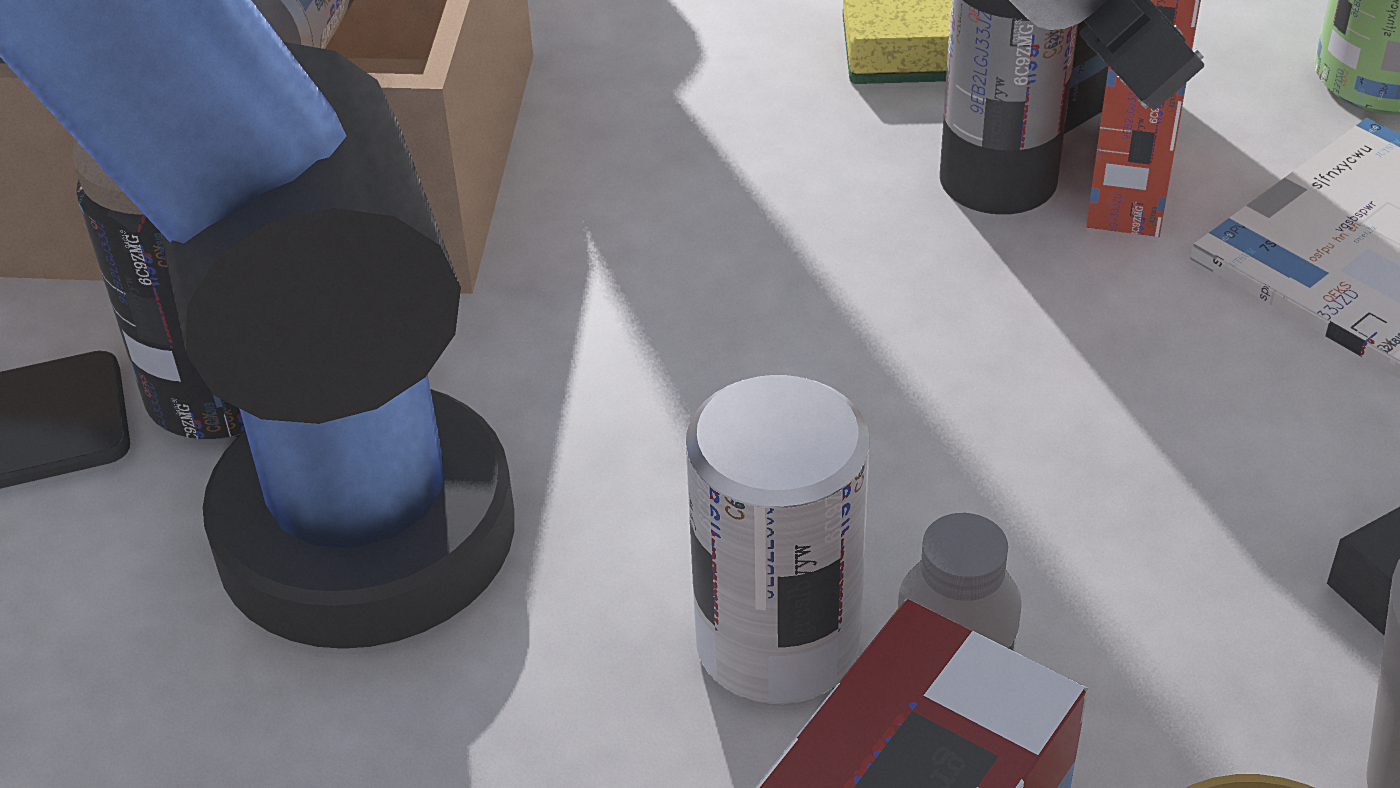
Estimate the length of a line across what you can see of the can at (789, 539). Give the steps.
Actual size ≈ 6.3 cm
Edges: (691, 539), (864, 539)
Size in pixels = 864 − 691 = 173 px
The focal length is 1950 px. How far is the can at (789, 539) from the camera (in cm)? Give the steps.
Distance from the camera = focal length × actual size / size in pixels = 1950 × 6.3 / 173 = 71.0 cm
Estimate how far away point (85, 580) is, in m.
0.820
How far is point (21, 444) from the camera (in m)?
0.867
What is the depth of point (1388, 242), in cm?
93.6
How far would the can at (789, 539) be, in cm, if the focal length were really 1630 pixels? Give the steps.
Distance from the camera = focal length × actual size / size in pixels = 1630 × 6.3 / 173 = 59.4 cm
